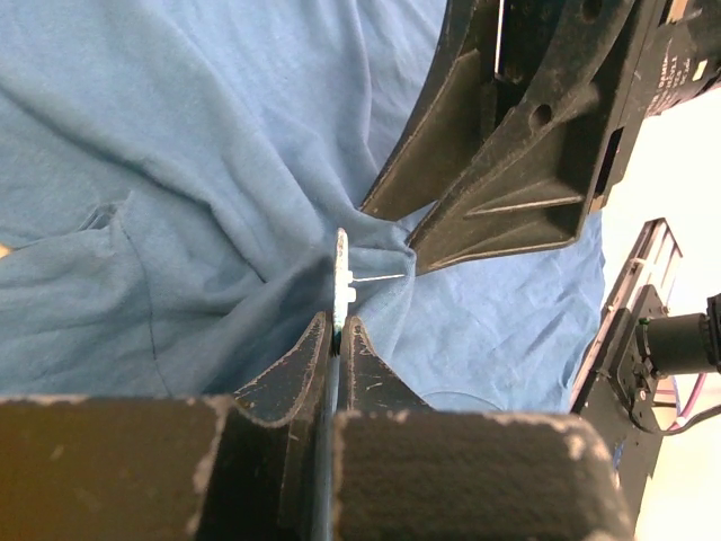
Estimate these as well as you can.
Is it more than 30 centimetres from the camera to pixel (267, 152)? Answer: No.
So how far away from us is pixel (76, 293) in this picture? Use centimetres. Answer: Around 15.4 centimetres.
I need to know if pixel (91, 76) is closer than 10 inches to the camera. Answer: Yes.
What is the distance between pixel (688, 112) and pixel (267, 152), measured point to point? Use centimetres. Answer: Around 65.7 centimetres.
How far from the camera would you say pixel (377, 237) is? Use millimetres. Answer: Around 208 millimetres.
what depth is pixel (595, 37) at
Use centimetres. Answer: Around 12.9 centimetres.
